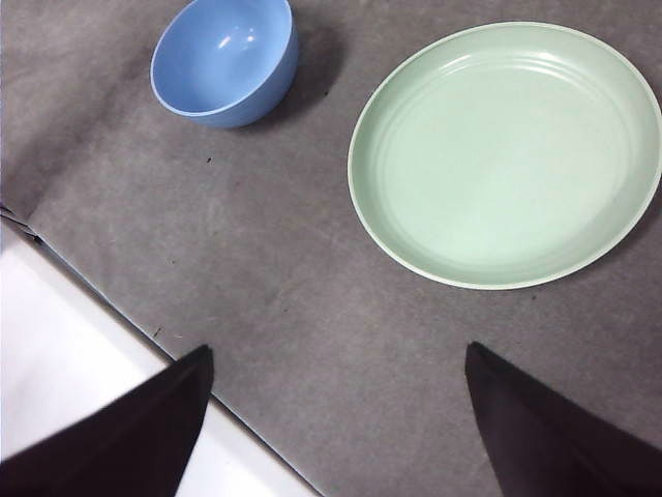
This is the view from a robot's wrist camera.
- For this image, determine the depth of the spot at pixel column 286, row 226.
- Approx. 37.6 cm.
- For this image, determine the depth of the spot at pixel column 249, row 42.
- Approx. 45.6 cm.
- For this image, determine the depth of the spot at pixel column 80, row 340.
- Approx. 40.4 cm.
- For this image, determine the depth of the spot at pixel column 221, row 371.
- Approx. 35.2 cm.
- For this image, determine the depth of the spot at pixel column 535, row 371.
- Approx. 28.3 cm.
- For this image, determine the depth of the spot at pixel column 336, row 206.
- Approx. 36.6 cm.
